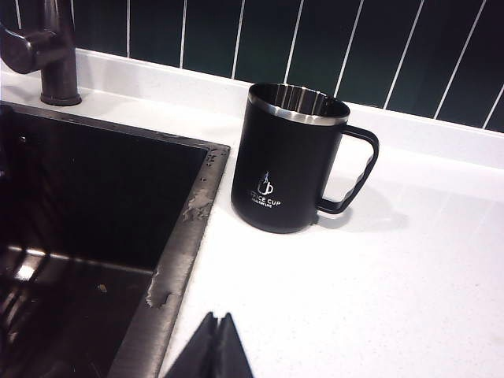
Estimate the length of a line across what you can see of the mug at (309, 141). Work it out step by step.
Actual span ~ 12.5 cm
Edges: (294, 231), (318, 91)
Span in pixels = sqrt((318 - 294)**2 + (231 - 91)**2) = 142 px
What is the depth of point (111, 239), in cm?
48.7
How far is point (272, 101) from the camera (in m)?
0.315
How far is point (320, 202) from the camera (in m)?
0.317
